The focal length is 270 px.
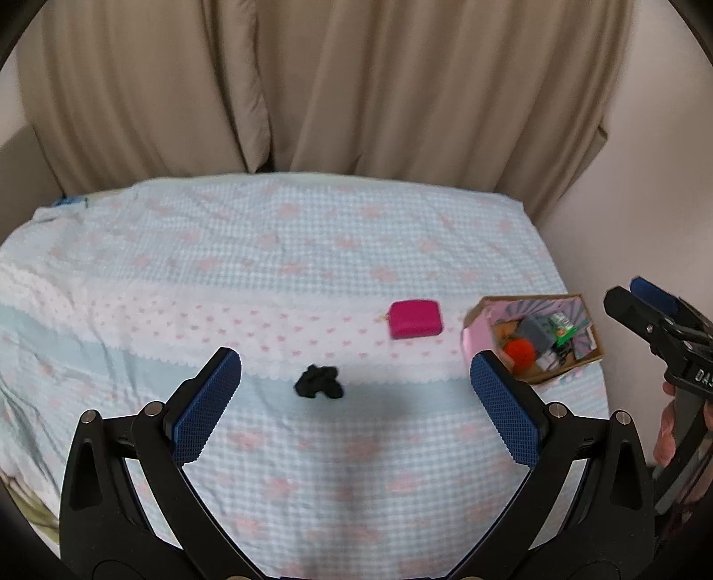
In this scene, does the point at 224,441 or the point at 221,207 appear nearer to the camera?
the point at 224,441

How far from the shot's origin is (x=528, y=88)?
0.50 metres

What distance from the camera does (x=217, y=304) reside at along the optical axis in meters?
0.53

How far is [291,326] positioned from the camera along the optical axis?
0.53 m

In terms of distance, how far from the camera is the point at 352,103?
0.57 meters

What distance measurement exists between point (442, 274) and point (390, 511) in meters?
0.52

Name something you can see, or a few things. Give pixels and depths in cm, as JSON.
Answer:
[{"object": "cardboard box", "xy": [579, 353], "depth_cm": 49.2}, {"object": "magenta pouch", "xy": [415, 318], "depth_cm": 51.8}, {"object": "bed", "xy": [276, 268], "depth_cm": 59.6}, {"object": "orange ball", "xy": [519, 351], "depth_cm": 47.1}]

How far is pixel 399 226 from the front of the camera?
693 millimetres

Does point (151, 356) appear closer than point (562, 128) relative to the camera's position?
Yes

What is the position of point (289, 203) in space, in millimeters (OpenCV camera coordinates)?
(-177, -193, 692)

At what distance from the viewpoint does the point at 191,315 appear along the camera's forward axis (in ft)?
1.66

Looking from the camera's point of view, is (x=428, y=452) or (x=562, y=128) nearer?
(x=428, y=452)

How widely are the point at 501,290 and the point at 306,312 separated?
473mm

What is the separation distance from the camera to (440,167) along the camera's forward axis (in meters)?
0.74

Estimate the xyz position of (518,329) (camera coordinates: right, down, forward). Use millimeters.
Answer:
(366, 120, 536)

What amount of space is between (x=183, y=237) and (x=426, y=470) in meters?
0.77

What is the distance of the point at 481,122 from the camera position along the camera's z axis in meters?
0.61

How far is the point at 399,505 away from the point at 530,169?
3.260ft
